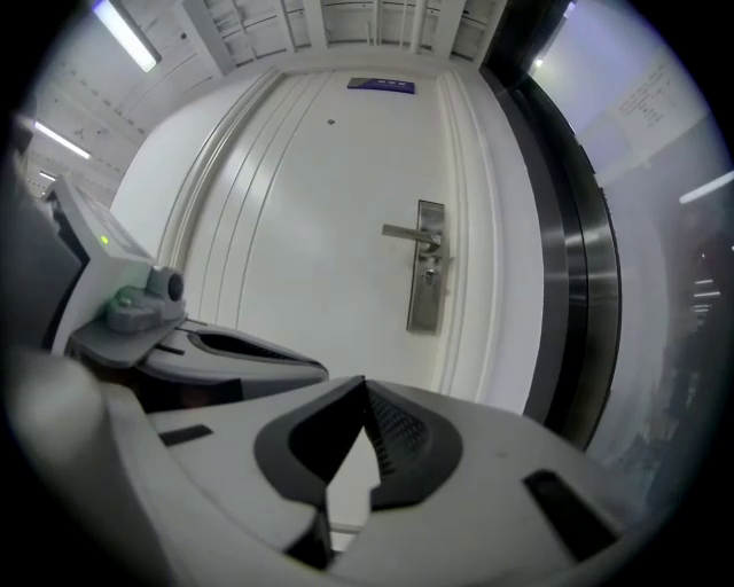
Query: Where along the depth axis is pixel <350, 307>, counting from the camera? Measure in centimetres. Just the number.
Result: 39.7
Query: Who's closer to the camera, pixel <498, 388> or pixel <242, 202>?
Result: pixel <498, 388>
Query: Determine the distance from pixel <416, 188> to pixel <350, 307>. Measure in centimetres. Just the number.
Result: 36.5
